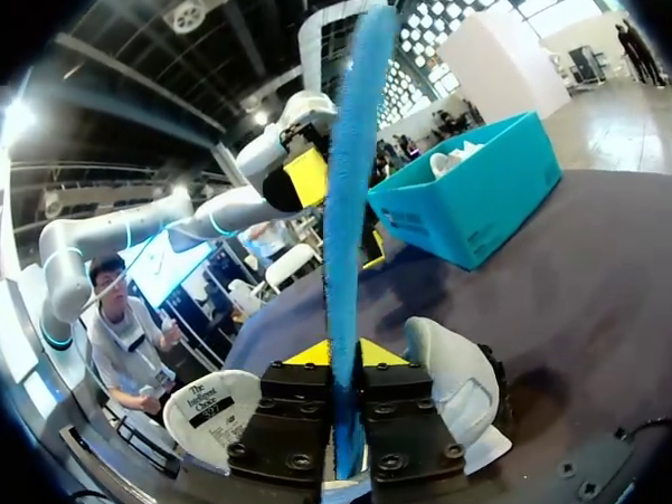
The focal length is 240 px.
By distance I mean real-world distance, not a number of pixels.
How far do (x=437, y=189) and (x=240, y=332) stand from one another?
2.735ft

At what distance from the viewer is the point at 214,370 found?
236.2 centimetres

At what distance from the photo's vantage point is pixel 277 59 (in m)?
4.370

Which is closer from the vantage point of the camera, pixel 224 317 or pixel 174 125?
pixel 224 317

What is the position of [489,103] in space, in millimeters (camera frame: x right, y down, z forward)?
(3651, -3642, 3953)

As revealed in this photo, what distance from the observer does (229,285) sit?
148.08 inches

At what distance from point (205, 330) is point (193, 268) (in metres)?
1.211

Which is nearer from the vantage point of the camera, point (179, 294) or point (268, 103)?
point (179, 294)

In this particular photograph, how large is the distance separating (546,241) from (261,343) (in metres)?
0.660

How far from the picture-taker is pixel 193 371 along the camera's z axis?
7.417 feet

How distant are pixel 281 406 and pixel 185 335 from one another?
297.9 centimetres

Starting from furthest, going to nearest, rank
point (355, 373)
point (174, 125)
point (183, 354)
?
point (174, 125)
point (183, 354)
point (355, 373)

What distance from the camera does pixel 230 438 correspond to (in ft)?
0.372

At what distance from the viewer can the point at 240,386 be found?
0.123 metres

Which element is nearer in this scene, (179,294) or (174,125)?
(179,294)

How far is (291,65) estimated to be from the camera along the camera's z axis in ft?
15.825

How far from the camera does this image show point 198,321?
102.41 inches

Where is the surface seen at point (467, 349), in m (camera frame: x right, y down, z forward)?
(0.069, 0.052, 0.103)

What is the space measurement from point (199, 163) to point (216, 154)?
0.637m

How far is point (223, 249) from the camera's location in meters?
4.575

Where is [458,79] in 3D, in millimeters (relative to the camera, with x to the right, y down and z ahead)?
(3091, -4470, 4235)

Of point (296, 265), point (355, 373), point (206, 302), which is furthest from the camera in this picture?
point (206, 302)

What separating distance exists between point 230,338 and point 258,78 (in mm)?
6056
